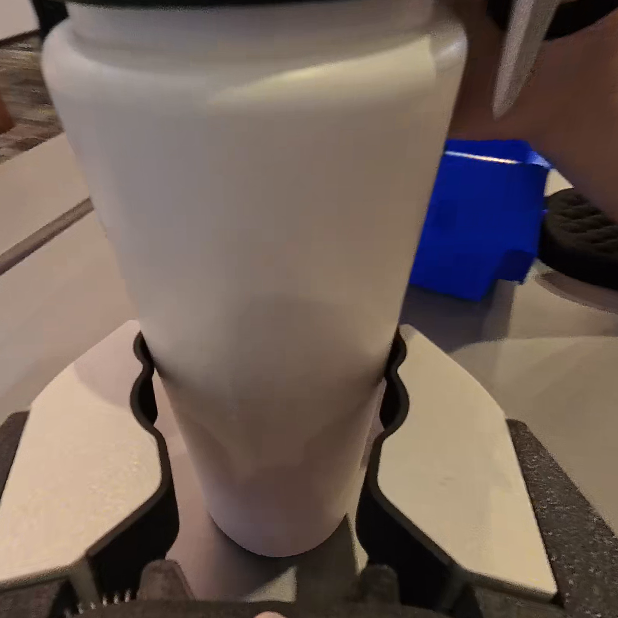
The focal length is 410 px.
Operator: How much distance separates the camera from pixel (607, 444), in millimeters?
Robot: About 224mm from the camera.
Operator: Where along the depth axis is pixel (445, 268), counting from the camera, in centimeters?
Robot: 29.5cm from the camera.
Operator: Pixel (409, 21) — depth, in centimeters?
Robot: Approximately 5.7cm.
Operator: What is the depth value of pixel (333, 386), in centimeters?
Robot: About 9.7cm from the camera.
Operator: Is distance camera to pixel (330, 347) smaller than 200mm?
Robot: yes
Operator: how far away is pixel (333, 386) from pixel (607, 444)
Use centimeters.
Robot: Approximately 20.3cm.
